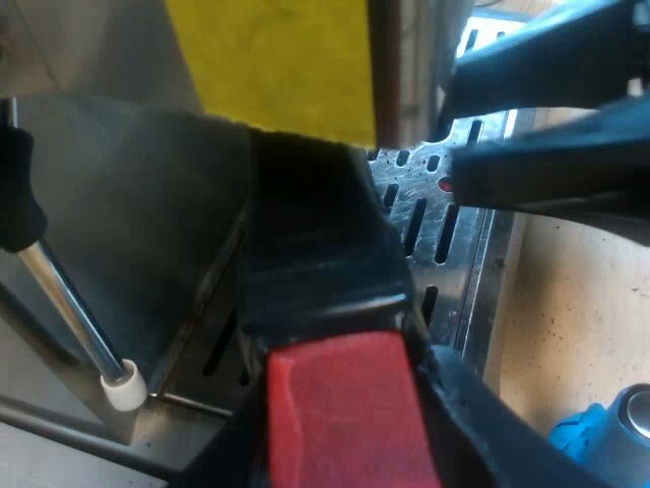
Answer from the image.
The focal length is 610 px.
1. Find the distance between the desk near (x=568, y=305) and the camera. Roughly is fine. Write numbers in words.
Thirty-two centimetres
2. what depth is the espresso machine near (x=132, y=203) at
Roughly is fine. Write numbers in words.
Twenty-two centimetres
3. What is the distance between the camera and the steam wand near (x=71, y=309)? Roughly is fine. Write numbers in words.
Eighteen centimetres
